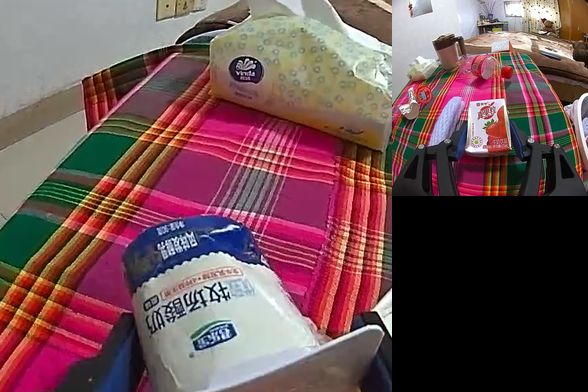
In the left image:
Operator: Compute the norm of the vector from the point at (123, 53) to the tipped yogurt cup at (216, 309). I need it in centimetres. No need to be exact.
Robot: Estimated: 132 cm.
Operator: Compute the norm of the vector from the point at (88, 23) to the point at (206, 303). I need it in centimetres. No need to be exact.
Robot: Estimated: 121 cm.
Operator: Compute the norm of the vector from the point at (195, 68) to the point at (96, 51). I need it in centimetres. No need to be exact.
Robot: Estimated: 97 cm.
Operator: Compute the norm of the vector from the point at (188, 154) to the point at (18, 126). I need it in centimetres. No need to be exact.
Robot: Estimated: 103 cm.
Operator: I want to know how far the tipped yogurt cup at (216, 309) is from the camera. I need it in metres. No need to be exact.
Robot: It's about 0.09 m away.
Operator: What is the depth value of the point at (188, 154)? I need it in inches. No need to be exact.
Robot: I'd say 10 in.
